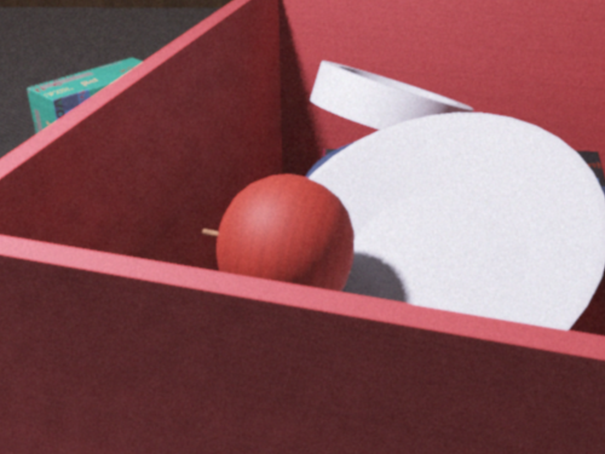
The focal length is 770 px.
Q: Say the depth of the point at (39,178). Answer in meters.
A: 0.323 m
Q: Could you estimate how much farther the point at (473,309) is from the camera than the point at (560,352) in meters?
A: 0.139 m
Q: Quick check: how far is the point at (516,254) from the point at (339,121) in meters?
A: 0.293 m
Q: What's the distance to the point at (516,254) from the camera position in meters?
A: 0.354 m
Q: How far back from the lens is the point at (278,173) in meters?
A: 0.652 m
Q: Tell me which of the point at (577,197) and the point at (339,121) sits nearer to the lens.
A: the point at (577,197)
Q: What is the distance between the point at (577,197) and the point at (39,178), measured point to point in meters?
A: 0.233 m
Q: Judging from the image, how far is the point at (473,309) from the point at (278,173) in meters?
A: 0.332 m
